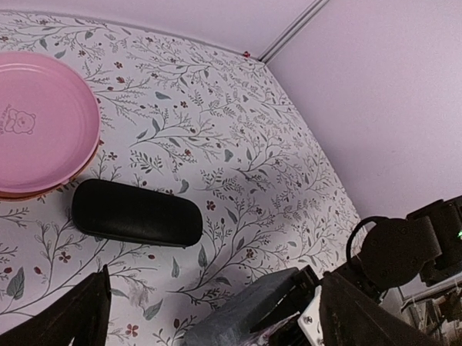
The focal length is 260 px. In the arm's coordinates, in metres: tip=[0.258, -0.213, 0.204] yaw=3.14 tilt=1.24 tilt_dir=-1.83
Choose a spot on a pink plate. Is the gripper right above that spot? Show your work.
Pink plate: at (35, 119)
Going straight down, the gripper lands at: (97, 312)
Error right in the image ≈ -0.134 m
Error up in the image ≈ 0.184 m
Image right, in the arm's axes = (cos(yaw), sin(yaw)) = (cos(3.14), sin(3.14)) = (-1.000, 0.002)
Image up, in the arm's axes = (-sin(yaw), cos(yaw)) = (-0.002, -1.000)
Move = error right · image right + error up · image up = -0.134 · (-1.000, 0.002) + 0.184 · (-0.002, -1.000) = (0.134, -0.184) m
Goal = tip + move = (0.258, -0.213) + (0.134, -0.184) = (0.392, -0.397) m
Length of the move = √(0.134² + (-0.184)²) = 0.228 m
Lined up (within 0.02 m)? 0.228 ≥ 0.02, so no
